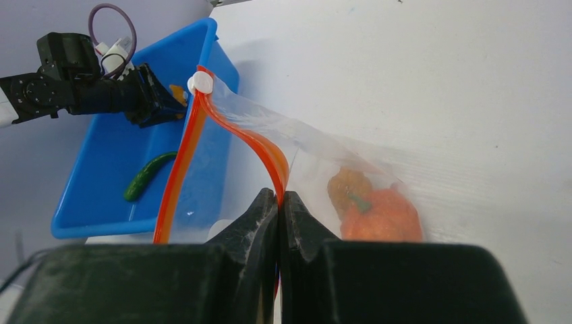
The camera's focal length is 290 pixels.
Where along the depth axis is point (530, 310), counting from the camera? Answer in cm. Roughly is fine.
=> About 26 centimeters.
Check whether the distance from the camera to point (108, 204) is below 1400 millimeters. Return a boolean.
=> True
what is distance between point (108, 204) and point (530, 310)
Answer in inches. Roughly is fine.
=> About 26 inches.
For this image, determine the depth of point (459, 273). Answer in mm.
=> About 32 millimeters.
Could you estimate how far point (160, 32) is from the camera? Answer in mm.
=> About 725 millimeters.
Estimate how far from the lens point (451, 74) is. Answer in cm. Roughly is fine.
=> About 39 centimeters.
